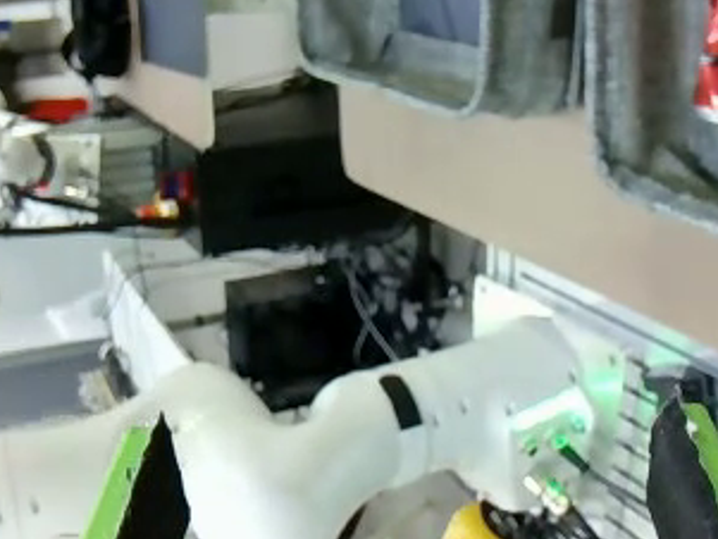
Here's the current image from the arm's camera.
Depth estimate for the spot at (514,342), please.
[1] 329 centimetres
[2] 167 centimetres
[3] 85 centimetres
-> 3
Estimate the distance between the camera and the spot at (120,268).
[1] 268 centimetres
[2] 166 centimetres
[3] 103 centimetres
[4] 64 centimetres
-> 1
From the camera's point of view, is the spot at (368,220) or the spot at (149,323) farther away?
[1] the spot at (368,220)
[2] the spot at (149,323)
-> 2
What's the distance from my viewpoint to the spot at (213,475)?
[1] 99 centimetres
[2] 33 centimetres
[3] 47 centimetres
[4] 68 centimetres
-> 4
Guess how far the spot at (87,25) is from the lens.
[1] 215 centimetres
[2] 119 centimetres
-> 1
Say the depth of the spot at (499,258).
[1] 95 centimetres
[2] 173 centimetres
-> 1
